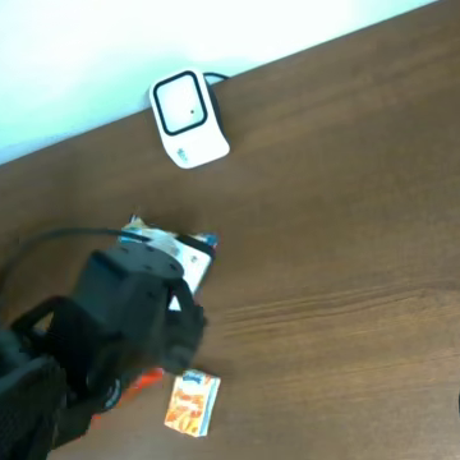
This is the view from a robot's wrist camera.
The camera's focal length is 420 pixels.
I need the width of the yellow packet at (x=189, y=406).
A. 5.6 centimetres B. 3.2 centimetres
A

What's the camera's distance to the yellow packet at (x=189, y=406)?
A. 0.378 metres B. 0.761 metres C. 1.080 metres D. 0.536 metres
D

